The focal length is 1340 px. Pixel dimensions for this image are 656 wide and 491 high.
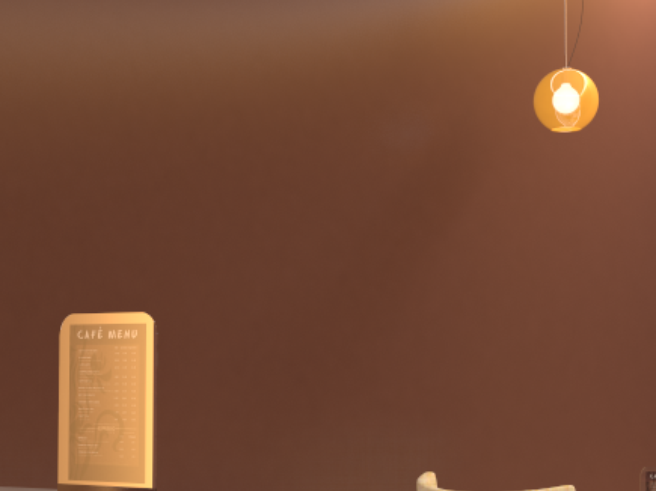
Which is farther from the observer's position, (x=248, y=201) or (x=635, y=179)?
(x=635, y=179)

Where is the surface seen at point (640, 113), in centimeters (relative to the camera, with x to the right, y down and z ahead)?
(169, -71, 729)

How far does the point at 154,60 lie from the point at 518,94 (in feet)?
7.10

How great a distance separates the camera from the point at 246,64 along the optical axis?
5.77m

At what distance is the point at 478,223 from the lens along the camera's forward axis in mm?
6598

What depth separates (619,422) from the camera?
7.04 metres

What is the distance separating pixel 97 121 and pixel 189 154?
476 mm

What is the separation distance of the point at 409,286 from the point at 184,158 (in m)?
1.38

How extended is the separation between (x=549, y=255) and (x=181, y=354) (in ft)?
7.49

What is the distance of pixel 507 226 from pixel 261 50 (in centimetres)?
165

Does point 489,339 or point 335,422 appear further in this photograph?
point 489,339

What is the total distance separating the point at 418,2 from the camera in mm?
6468

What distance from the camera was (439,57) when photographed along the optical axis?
6.52 meters

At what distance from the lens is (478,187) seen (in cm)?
662

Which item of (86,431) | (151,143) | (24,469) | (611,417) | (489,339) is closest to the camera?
(86,431)

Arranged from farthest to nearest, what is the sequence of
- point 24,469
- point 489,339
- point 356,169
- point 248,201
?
point 489,339 → point 356,169 → point 248,201 → point 24,469

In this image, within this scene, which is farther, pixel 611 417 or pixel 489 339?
pixel 611 417

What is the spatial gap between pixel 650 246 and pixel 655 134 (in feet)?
2.02

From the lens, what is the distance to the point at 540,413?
6.74 meters

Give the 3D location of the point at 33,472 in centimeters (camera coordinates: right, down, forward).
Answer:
(-107, 83, 484)

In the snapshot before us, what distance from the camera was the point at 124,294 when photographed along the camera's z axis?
5229 millimetres

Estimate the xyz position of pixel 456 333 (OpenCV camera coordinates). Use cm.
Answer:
(62, 43, 646)

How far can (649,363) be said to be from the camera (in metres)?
7.20
